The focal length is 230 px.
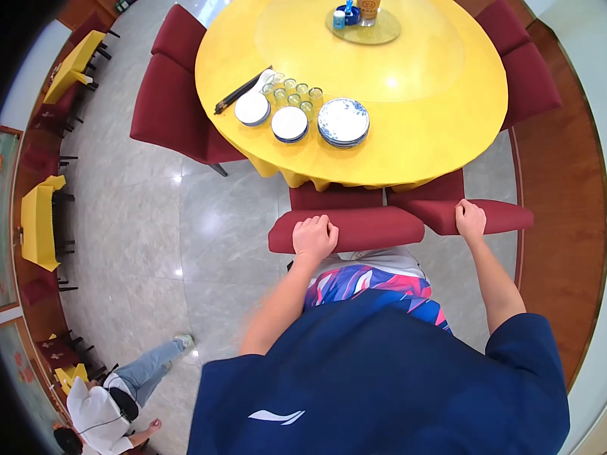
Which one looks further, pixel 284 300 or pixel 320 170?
pixel 320 170

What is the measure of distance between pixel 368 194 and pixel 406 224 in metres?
0.446

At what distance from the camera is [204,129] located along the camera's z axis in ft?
3.294

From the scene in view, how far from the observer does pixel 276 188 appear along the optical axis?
153.9 centimetres

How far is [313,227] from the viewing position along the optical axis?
54.5 cm

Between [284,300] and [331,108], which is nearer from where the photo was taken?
[284,300]

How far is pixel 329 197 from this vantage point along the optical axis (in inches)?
40.53

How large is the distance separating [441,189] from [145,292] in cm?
229.2

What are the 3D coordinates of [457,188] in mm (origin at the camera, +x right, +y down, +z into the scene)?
(743, -201, 949)

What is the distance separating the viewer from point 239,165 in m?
1.542

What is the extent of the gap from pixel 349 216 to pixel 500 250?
1.507 m

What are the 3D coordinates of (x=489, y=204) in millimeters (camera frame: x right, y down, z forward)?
(541, -73, 522)

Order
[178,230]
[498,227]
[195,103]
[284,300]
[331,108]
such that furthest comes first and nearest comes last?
1. [178,230]
2. [195,103]
3. [331,108]
4. [498,227]
5. [284,300]

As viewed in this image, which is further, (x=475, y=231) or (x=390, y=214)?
(x=390, y=214)

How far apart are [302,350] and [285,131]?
0.625m

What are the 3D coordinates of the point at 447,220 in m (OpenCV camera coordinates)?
(0.384, -0.021, 0.540)

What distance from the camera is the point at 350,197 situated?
1.012 meters

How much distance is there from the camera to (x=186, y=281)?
62.98 inches

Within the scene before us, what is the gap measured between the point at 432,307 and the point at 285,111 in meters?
0.672

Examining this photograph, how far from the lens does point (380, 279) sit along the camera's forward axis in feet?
1.721

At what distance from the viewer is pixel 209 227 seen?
1607 mm

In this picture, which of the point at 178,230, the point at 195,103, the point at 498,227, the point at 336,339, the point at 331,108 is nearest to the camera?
the point at 336,339

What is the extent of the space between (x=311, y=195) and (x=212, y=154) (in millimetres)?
589
